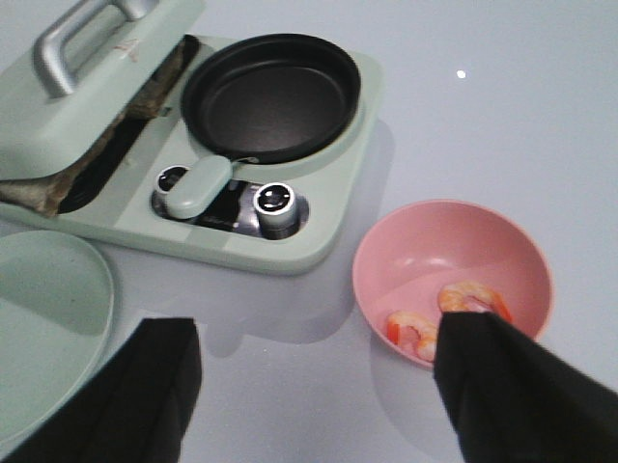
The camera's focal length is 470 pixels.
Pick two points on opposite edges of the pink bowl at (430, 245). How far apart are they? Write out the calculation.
Actual span ≈ 13.2 cm
Edge pixels: (358, 302), (541, 252)
Apparent span = √((541 - 358)² + (302 - 252)²) = 190 px
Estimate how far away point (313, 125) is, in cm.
42.8
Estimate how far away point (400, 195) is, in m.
0.447
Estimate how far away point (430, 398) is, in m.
0.339
